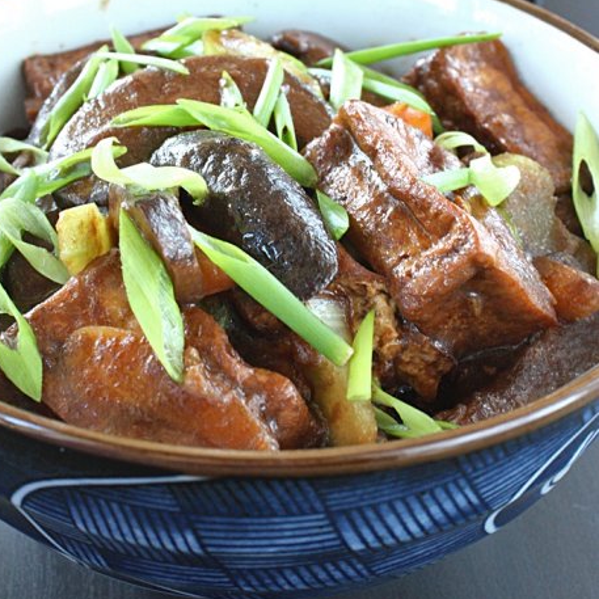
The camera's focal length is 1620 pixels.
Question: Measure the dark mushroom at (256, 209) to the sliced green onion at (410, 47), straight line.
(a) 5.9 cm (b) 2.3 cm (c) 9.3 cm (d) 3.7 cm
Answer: c

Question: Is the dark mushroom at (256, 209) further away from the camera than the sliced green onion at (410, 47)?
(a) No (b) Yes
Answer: a

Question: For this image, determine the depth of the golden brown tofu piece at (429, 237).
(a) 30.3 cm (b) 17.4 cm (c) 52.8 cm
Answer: a

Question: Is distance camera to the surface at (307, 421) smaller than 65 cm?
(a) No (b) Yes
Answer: b

